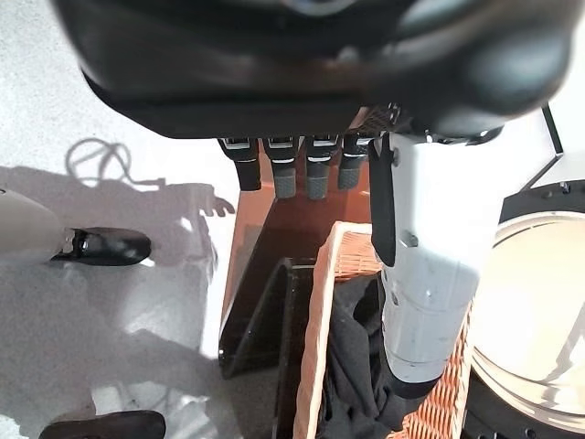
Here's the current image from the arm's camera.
Checking: how far is the surface at (114, 336) from my camera right now, in cm? -> 47.9 cm.
Checking: how far is the surface at (562, 160) from my camera right now, in cm? -> 123.4 cm.
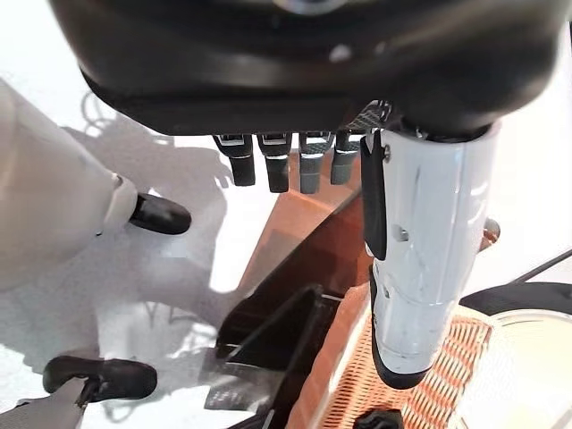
Checking: how far is the surface at (77, 408) from my camera right now, in cm? -> 37.8 cm.
Checking: how far is the surface at (258, 298) from my camera right now, in cm? -> 48.9 cm.
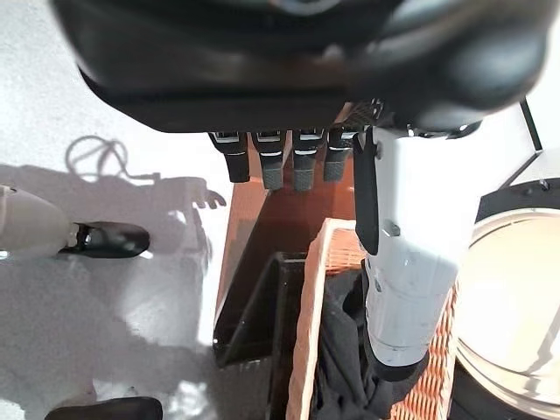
Checking: how far is the surface at (415, 388) from my camera right now, in cm? -> 38.4 cm.
Checking: how far is the surface at (211, 193) from my camera right now, in cm? -> 58.2 cm.
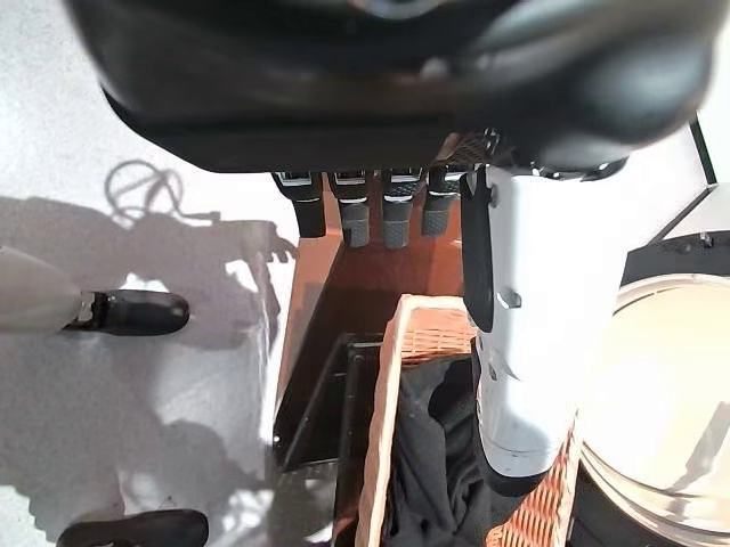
Checking: how far is the surface at (420, 350) from my camera right now, in cm? -> 32.6 cm.
Checking: how far is the surface at (331, 411) from my camera right now, in cm? -> 41.5 cm.
